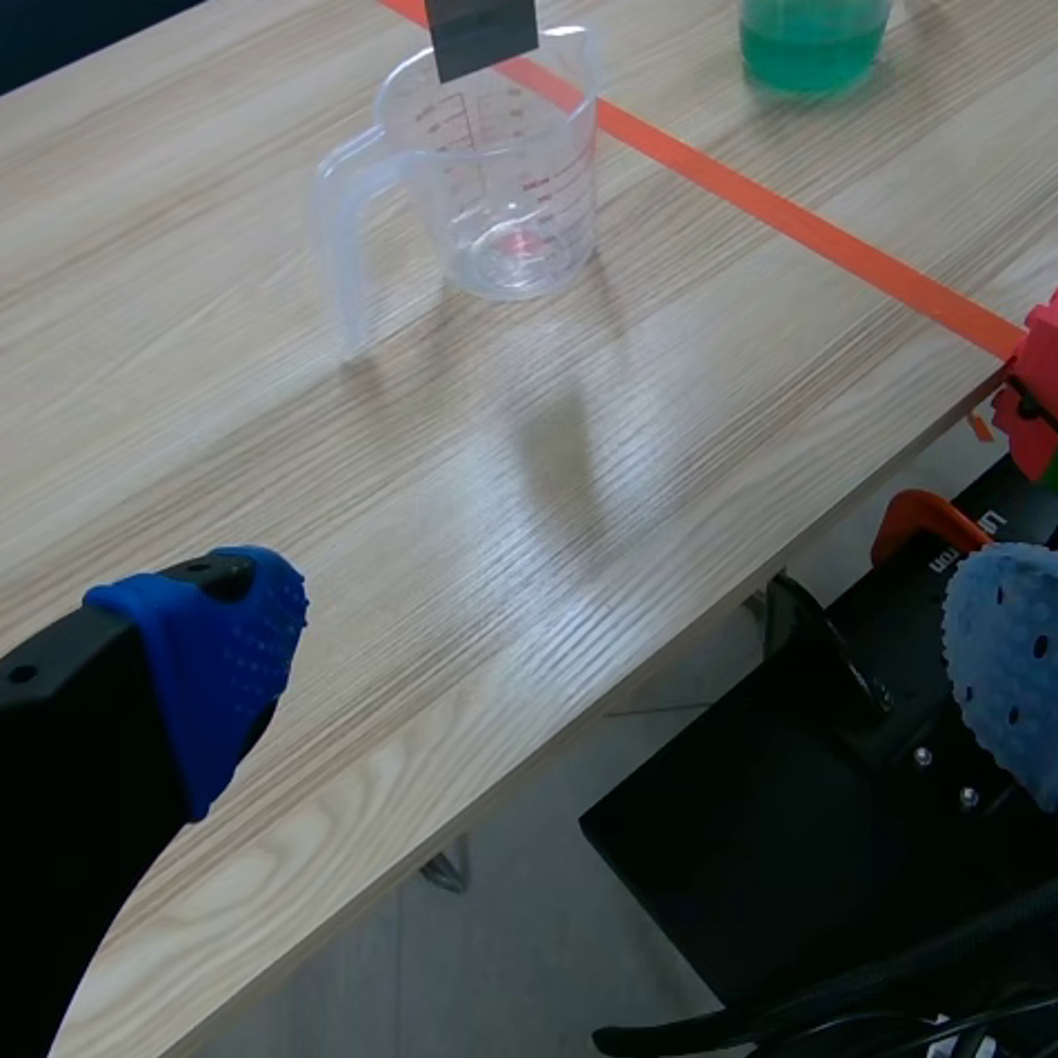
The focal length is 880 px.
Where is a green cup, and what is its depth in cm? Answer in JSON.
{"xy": [803, 45], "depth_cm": 44.5}
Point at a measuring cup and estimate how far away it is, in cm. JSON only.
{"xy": [516, 187], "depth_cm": 34.3}
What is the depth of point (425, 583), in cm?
32.6
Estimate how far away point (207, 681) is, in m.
0.10
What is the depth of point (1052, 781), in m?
0.09
